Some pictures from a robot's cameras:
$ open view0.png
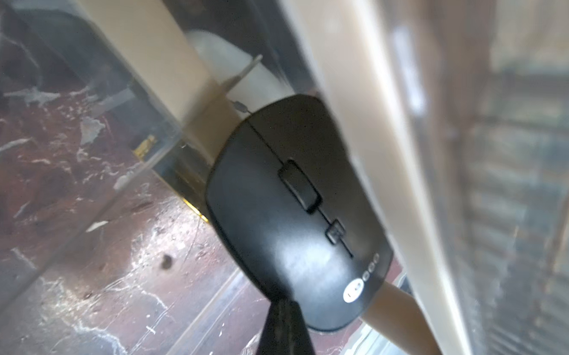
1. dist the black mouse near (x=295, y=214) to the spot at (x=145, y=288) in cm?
Straight line: 14.0cm.
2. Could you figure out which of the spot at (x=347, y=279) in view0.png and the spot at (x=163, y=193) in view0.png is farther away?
The spot at (x=163, y=193) in view0.png, by depth.
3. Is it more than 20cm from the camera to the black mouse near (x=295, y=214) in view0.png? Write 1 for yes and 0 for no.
0
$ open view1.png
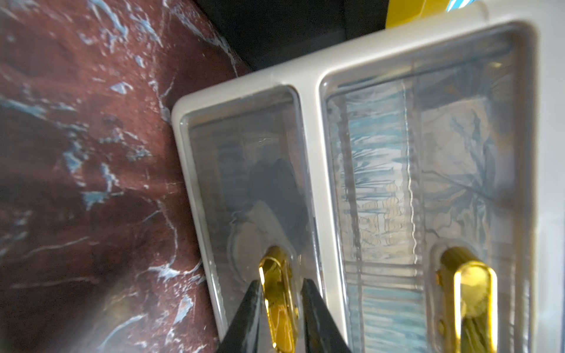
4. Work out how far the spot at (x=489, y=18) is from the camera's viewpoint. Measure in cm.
Close to 6.6cm.
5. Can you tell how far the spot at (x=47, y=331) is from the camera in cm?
I'd say 6.6cm.
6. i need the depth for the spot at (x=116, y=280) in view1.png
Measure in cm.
8.5cm.
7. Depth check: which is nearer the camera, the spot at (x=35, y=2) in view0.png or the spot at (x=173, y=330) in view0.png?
The spot at (x=35, y=2) in view0.png.
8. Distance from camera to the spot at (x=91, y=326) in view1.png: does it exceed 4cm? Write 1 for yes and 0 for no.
1
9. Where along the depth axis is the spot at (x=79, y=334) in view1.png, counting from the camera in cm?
The camera is 7.3cm from the spot at (x=79, y=334) in view1.png.
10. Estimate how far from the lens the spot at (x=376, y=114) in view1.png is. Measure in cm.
Around 8.2cm.
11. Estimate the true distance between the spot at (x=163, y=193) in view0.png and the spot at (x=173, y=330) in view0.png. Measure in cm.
They're about 9.5cm apart.
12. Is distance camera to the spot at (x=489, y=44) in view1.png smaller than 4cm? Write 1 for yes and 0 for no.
0
